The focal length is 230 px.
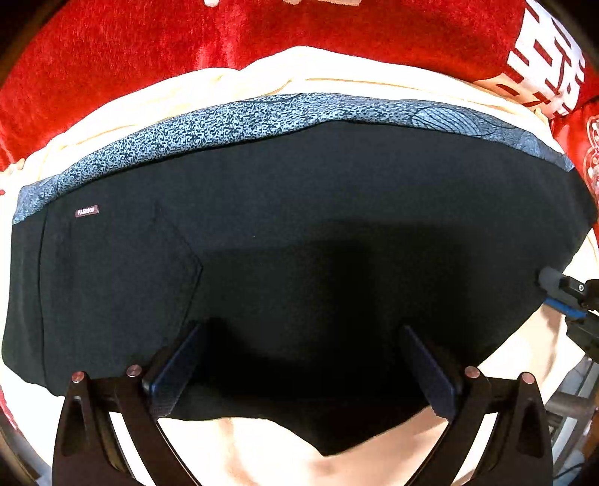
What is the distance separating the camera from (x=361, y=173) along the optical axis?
125 mm

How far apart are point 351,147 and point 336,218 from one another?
5.0 cm

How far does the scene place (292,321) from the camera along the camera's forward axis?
110mm

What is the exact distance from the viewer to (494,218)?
12.5cm

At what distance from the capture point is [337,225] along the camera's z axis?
119 mm

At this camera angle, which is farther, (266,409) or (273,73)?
(273,73)

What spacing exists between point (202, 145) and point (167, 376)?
4.98 inches

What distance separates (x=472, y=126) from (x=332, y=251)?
0.173 m

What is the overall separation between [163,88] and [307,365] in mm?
223

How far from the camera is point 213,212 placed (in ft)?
0.390

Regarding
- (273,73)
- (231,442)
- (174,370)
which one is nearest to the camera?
(174,370)

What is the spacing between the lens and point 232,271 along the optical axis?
0.372 feet

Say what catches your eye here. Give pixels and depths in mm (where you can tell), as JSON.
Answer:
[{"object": "cream sheet", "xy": [374, 464]}, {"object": "blue patterned cloth", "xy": [261, 111], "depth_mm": 118}, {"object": "pants", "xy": [299, 209], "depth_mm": 120}, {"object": "red cloth", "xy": [149, 45]}, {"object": "small label", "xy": [86, 211]}]

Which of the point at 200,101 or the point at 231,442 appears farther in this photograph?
the point at 200,101

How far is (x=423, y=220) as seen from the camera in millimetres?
121

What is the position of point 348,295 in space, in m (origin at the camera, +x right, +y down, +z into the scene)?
(0.024, 0.020, 0.113)

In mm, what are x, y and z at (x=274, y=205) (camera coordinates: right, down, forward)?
(-14, -26, 120)

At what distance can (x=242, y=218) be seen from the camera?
0.119m
